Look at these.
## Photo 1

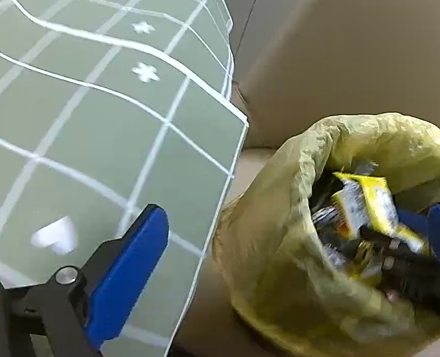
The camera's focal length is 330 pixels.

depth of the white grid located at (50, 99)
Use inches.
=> 5.7
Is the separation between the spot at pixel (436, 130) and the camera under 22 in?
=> yes
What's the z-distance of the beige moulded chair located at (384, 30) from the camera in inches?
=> 16.1
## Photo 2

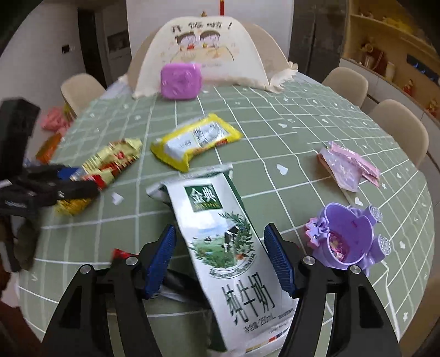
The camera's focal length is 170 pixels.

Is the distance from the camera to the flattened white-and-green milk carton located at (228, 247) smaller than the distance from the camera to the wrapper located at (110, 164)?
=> yes
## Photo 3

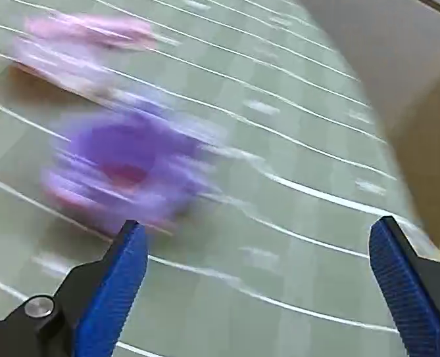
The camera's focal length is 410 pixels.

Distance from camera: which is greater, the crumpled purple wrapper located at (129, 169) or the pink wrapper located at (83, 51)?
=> pink wrapper
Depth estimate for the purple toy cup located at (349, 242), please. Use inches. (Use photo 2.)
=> 4.7
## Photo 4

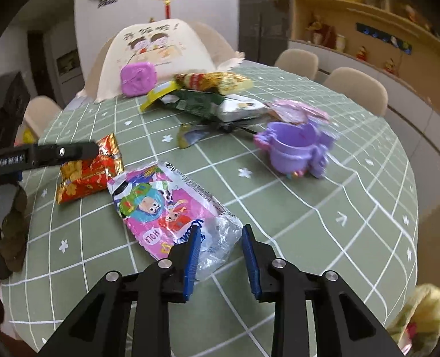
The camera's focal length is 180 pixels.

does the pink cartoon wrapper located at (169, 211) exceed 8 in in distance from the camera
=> no
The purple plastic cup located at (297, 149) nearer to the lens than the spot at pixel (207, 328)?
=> no
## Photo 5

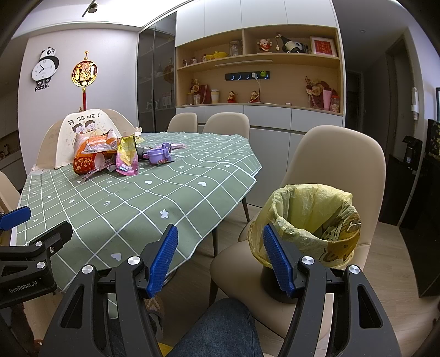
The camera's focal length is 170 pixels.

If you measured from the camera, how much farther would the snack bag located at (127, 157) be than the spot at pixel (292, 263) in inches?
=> 12.0
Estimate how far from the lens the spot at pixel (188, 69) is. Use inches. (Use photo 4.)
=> 17.0
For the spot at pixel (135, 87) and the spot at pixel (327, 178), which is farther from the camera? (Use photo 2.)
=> spot at pixel (135, 87)
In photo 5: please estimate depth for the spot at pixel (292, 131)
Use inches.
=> 47.8
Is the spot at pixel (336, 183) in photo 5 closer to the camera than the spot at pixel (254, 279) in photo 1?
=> no
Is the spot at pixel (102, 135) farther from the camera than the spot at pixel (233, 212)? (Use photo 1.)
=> no
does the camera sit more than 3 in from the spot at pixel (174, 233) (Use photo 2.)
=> yes
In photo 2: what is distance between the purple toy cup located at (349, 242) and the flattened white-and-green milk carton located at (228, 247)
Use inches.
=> 4.7
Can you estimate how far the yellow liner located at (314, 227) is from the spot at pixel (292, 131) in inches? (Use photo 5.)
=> 40.6
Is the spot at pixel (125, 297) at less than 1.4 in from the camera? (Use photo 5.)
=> no
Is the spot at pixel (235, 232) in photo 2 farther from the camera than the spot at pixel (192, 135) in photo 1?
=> no
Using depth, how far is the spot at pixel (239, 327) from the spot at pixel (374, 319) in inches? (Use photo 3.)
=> 3.2
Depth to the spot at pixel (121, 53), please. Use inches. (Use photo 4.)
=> 14.5
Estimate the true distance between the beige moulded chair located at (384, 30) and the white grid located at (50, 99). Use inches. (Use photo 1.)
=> 18.3
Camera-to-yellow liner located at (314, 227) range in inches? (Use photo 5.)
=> 15.7
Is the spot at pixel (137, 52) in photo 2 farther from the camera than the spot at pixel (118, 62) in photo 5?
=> no
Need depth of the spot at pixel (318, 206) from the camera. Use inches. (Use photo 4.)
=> 5.7
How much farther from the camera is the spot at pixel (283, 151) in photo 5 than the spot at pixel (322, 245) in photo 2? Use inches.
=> 47.1
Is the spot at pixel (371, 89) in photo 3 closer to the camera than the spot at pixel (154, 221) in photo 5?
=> no
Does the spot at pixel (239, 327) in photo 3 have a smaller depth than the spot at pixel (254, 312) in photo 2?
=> no
